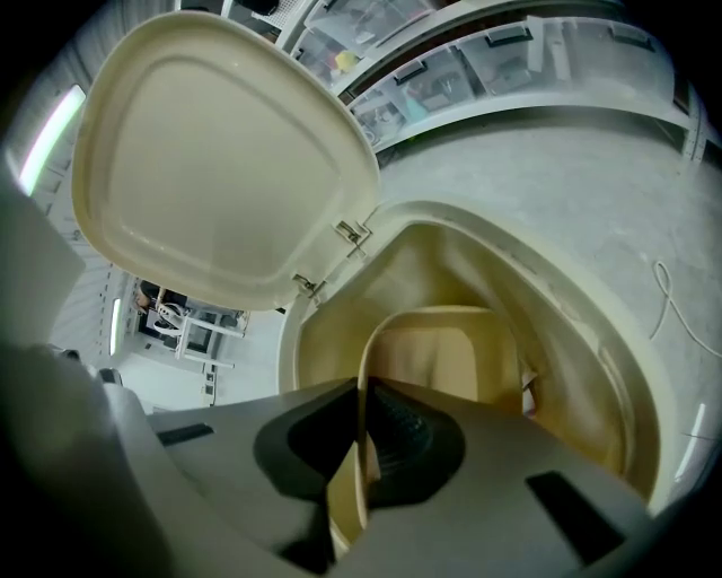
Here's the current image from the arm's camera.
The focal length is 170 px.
* **lens-to-pixel (373, 230) distance (cm):** 13.0
* **greater camera distance (pixel (388, 160), pixel (469, 191)):** pixel (388, 160)
* **pixel (258, 321) observed depth (cm):** 180.5
* **Distance (pixel (258, 321), pixel (469, 191)) (cm):** 218.9
* **pixel (320, 263) distance from viewpoint (cm):** 14.9
* **larger camera distance pixel (450, 186) or pixel (416, 145):** pixel (416, 145)
